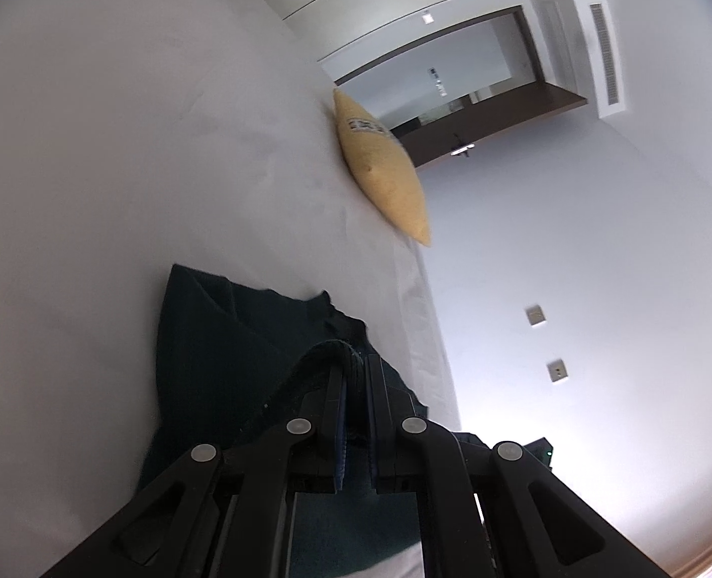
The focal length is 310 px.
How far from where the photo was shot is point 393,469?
6.6 cm

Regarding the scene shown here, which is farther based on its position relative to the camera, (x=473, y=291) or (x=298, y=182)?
(x=473, y=291)

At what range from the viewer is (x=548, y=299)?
172.0 cm

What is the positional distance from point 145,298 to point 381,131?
2.959 feet

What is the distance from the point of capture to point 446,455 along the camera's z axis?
0.065m

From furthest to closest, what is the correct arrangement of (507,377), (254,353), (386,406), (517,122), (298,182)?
(517,122)
(507,377)
(298,182)
(254,353)
(386,406)

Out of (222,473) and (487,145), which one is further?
(487,145)

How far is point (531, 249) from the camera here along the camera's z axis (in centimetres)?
193.0

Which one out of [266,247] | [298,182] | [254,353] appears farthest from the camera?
[298,182]

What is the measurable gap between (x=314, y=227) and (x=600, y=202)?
2.297m

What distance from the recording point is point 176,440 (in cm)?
18.7

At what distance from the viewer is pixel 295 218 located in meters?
0.494

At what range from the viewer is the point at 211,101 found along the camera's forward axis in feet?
1.248

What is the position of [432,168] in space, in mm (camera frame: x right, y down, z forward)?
(763, -1192, 2853)

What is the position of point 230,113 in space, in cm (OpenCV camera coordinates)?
(-20.7, -28.7, 41.9)

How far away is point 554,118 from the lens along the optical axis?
226.5 centimetres

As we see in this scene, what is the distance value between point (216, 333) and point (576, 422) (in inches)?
73.84

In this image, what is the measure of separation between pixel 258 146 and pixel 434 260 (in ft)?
6.800

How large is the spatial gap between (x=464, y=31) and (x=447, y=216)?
220.2 centimetres

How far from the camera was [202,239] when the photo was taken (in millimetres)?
299

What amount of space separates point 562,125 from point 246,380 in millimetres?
3275

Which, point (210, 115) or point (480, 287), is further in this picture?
point (480, 287)

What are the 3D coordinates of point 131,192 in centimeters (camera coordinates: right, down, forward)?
(-21.4, -9.1, 22.8)
